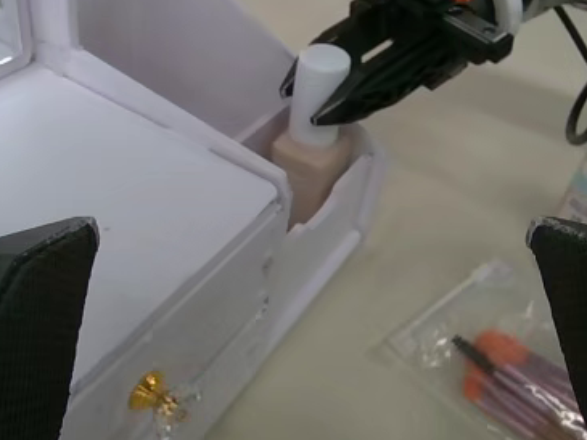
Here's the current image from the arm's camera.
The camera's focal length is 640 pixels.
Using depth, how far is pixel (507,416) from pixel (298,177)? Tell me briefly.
Pixel (298,177) lies at a distance from pixel (507,416) of about 0.152 metres.

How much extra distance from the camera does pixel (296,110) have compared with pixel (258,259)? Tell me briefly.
With pixel (258,259) set to zero depth, pixel (296,110) sits at 0.072 metres.

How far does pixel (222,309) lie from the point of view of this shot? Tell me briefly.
Looking through the camera, pixel (222,309) is about 0.223 metres away.

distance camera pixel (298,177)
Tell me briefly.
Pixel (298,177) sits 0.317 metres from the camera.

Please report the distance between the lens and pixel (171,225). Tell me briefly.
The z-distance from the camera to pixel (171,225) is 0.207 metres.

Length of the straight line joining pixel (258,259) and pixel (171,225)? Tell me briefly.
The real-world distance between pixel (258,259) and pixel (171,225) is approximately 0.039 metres.

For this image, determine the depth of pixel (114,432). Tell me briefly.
From where the picture was taken, pixel (114,432) is about 0.188 metres away.

